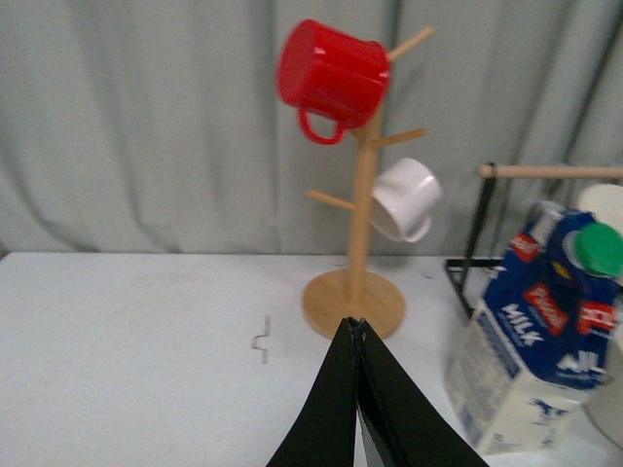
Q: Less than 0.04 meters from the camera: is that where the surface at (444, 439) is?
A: No.
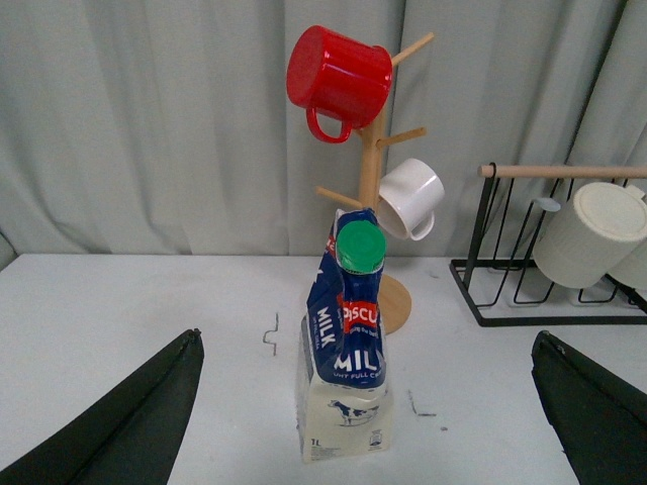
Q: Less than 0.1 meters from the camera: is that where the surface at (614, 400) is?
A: Yes.
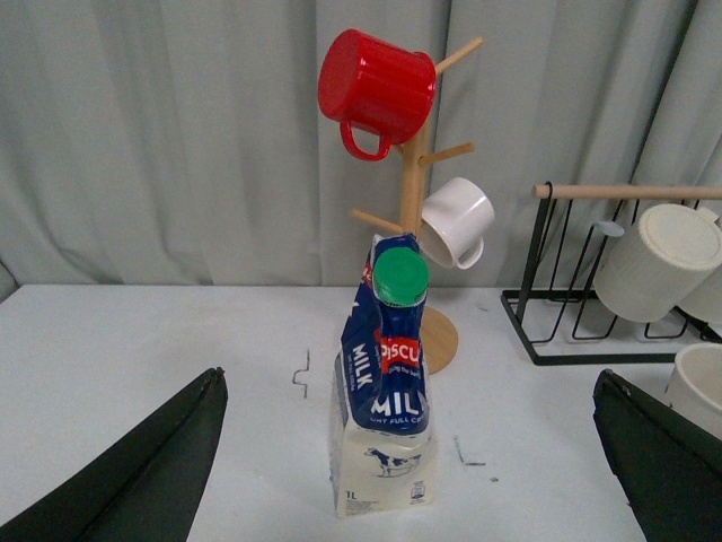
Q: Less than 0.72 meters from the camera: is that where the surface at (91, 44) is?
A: Yes.
